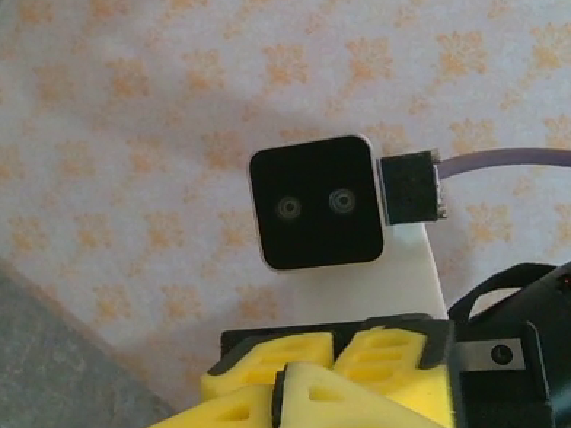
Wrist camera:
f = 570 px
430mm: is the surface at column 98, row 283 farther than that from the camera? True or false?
True.

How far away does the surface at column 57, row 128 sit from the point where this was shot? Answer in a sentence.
The distance from the camera to the surface at column 57, row 128 is 696mm.

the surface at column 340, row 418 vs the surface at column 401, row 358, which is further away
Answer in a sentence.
Of the surface at column 340, row 418 and the surface at column 401, row 358, the more distant from the viewpoint is the surface at column 401, row 358.

